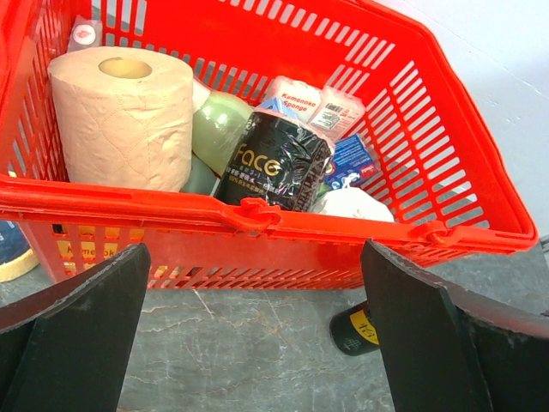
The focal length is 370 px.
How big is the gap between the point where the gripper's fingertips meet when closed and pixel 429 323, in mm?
73

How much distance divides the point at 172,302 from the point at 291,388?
167mm

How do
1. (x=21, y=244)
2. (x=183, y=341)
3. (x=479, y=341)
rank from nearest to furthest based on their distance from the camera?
(x=479, y=341) → (x=21, y=244) → (x=183, y=341)

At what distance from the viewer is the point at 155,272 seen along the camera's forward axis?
325 millimetres

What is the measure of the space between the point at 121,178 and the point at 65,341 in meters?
0.237

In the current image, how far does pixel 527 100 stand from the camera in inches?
24.38

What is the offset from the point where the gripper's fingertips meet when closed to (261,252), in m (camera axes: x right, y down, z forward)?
(-0.003, 0.019, 0.154)

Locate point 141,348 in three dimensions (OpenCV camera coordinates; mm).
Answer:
(-136, 145, 370)

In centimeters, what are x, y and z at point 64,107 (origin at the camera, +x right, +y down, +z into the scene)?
(-15.9, -7.4, 27.3)

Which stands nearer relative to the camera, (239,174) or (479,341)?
(479,341)

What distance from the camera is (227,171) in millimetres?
378

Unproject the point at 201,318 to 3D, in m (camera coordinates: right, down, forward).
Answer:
(-0.083, 0.127, 0.413)

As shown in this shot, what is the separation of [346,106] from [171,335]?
382mm

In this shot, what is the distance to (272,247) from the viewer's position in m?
0.293

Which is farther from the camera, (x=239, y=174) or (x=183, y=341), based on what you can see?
(x=183, y=341)

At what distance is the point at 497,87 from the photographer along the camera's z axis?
608mm

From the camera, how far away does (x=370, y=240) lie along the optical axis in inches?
5.85

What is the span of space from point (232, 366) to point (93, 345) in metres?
0.338

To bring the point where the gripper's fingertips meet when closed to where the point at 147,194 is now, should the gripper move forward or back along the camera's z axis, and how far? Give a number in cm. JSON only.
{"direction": "forward", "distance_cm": 3.7}

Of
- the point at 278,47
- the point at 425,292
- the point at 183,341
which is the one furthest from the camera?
the point at 278,47

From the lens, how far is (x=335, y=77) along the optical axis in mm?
524

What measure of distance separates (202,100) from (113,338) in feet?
1.096

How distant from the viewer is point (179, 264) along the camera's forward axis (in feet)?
1.023

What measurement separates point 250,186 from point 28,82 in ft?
0.632

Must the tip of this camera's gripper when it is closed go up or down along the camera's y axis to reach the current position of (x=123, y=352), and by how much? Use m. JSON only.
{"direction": "down", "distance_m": 0.029}

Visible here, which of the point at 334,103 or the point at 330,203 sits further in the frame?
the point at 334,103

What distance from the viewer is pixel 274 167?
350 mm
